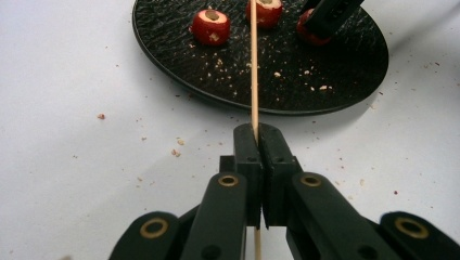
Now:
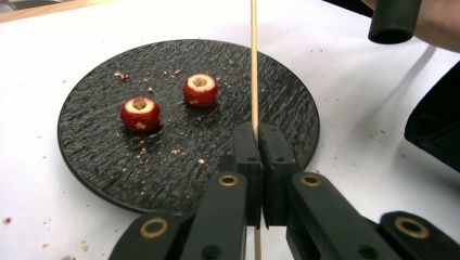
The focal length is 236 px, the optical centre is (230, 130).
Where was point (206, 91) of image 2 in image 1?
[274, 9]
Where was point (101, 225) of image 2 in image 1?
[190, 126]
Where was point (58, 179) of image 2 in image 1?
[137, 85]
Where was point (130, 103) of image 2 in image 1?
[203, 13]
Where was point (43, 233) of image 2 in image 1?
[139, 129]
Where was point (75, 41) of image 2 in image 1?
out of view
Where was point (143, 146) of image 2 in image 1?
[218, 58]
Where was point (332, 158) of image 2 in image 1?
[392, 83]
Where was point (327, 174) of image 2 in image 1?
[389, 96]
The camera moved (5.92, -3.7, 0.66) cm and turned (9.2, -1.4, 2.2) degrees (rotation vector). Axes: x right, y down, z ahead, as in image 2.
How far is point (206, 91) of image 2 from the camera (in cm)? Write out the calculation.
Match in image 1: (274, 9)
Lens distortion: small
With the camera's turn undone = (274, 9) rotated by (-9.2, 1.4, -2.2) degrees = (273, 52)
Disparity in x = 273 - 206 = 67 px
Pixels from centre = 273 - 230 = 43 px
Depth = (focal length * move right - pixels from centre * move ahead) / disparity = (236 * 5.92 - 43 * 0.66) / 67 = (1397.12 - 28.38) / 67 = 1368.74 / 67 = 20.4 cm
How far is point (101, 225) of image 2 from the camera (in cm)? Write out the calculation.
Match in image 1: (190, 126)
Lens distortion: small
With the camera's turn undone = (190, 126) rotated by (-9.2, 1.4, -2.2) degrees = (196, 166)
Disparity in x = 196 - 101 = 95 px
Pixels from centre = 196 - 230 = -34 px
Depth = (focal length * move right - pixels from centre * move ahead) / disparity = (236 * 5.92 - (-34) * 0.66) / 95 = (1397.12 - (-22.44)) / 95 = 1419.56 / 95 = 14.9 cm
